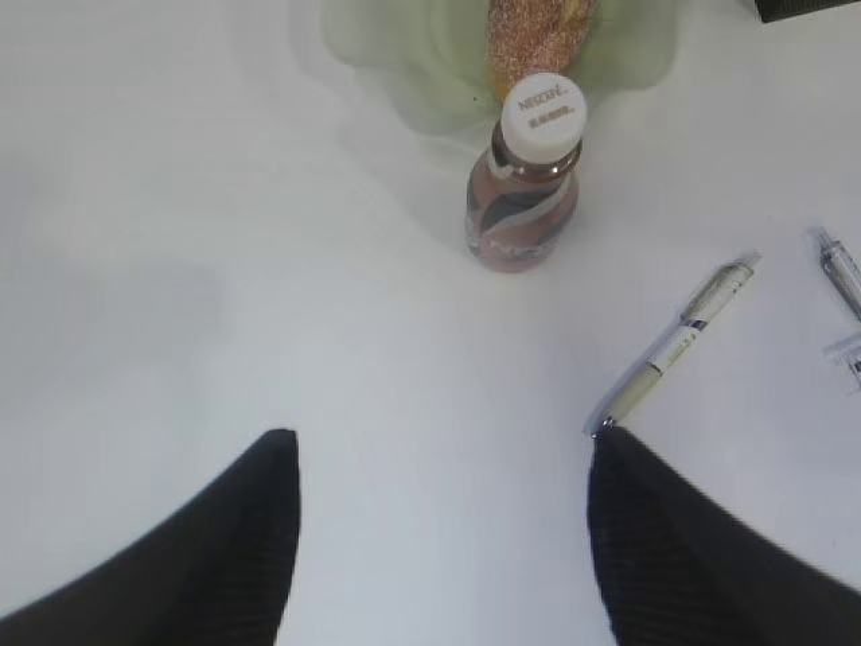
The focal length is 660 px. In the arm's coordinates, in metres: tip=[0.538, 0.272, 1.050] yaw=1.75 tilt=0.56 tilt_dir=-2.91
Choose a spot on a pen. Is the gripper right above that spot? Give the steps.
Pen: at (733, 275)
Going straight down, the gripper lands at: (449, 442)
Error right in the image ≈ 0.167 m
Error up in the image ≈ 0.099 m
Image right, in the arm's axes = (cos(yaw), sin(yaw)) = (cos(1.75), sin(1.75)) = (-0.178, 0.984)
Image up, in the arm's axes = (-sin(yaw), cos(yaw)) = (-0.984, -0.178)
Move = error right × image right + error up × image up = 0.167 × (-0.178, 0.984) + 0.099 × (-0.984, -0.178) = (-0.127, 0.147) m
Goal = tip + move = (0.538, 0.272) + (-0.127, 0.147) = (0.411, 0.419) m
Distance to move = √((-0.127)² + 0.147²) = 0.194 m
Lined up (within 0.02 m)? 0.194 ≥ 0.02, so no
